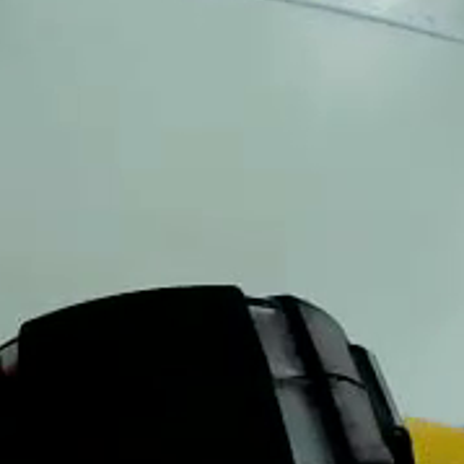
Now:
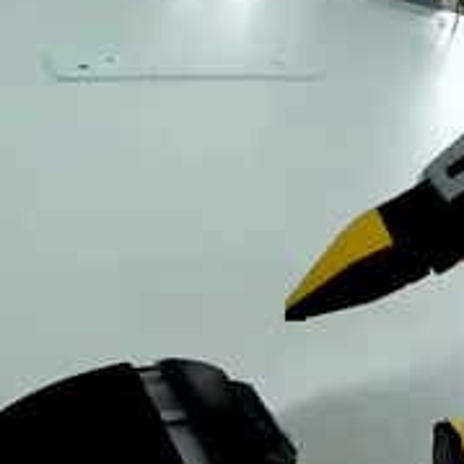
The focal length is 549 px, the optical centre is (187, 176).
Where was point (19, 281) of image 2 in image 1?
[114, 178]
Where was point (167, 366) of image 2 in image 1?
[283, 305]
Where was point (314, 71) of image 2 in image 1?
[462, 36]
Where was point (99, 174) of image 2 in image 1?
[225, 86]
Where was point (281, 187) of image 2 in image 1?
[416, 142]
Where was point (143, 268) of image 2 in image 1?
[256, 192]
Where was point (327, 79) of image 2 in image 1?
out of view
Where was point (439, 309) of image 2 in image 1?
out of view
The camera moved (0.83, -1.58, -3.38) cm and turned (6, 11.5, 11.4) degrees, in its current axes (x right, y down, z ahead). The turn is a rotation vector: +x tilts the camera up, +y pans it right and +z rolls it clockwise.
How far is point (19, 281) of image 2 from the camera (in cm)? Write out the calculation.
Match in image 1: (114, 178)
Lens distortion: too large to triangulate
Depth by eye ≈ 25.9 cm
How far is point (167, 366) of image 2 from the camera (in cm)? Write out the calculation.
Match in image 1: (283, 305)
Lens distortion: too large to triangulate
Depth by eye ≈ 12.1 cm
